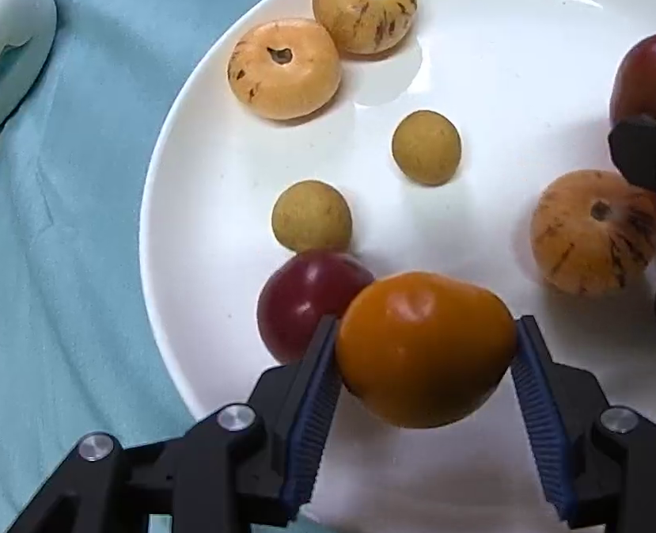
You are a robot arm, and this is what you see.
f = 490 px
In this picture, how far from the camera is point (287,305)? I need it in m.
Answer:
Maybe 0.137 metres.
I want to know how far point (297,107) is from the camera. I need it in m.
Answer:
Point (297,107) sits about 0.185 metres away.
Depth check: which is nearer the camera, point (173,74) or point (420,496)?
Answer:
Looks like point (420,496).
